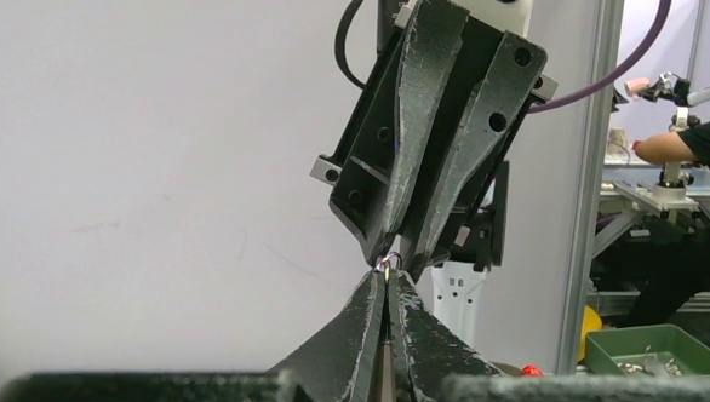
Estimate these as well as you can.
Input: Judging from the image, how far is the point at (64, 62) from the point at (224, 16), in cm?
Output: 23.7 centimeters
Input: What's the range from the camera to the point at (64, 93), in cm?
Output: 78.5 centimeters
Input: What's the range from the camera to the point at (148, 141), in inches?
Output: 31.5 inches
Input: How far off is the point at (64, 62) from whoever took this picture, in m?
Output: 0.771 meters
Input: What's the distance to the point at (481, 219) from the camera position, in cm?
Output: 60.2 centimeters
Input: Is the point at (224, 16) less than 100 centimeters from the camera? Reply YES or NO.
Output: YES
